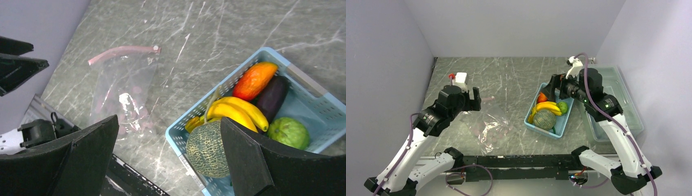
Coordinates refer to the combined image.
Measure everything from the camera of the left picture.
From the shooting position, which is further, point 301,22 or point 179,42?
point 179,42

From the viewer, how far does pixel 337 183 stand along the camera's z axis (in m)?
0.046

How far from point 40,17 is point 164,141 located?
644 millimetres

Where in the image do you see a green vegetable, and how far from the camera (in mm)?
[289, 133], 330 mm

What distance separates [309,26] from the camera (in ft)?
1.396

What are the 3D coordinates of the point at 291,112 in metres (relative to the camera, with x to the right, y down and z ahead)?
(0.260, 0.034, 0.395)

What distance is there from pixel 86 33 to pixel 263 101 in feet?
2.287

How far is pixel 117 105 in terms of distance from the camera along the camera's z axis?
1.886 ft

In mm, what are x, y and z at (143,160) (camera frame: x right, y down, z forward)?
(-93, 178, 500)

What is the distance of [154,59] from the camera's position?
1.851 feet

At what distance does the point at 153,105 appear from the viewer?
1.729 feet

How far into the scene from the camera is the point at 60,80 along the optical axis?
704 millimetres

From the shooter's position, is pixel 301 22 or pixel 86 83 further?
pixel 86 83

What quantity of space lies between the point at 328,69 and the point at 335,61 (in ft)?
0.072

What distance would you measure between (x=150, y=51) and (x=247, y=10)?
1.011ft

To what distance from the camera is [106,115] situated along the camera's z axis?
58.3cm

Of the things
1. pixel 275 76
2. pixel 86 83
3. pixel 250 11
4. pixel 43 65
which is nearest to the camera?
pixel 43 65

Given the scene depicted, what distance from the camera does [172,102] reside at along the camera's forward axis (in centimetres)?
50.9
